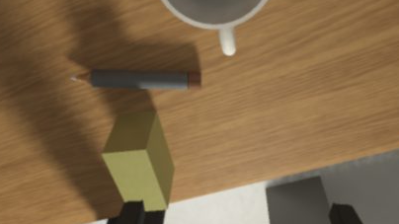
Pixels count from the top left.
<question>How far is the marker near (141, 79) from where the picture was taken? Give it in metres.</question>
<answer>0.333</answer>
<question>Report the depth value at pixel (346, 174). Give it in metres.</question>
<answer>1.652</answer>
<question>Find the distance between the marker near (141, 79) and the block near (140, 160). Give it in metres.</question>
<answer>0.082</answer>
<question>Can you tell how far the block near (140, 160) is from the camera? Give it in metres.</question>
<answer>0.333</answer>
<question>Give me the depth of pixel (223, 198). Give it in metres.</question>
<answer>1.814</answer>
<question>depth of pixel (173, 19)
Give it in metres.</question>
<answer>0.313</answer>
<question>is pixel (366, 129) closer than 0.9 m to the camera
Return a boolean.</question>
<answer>True</answer>
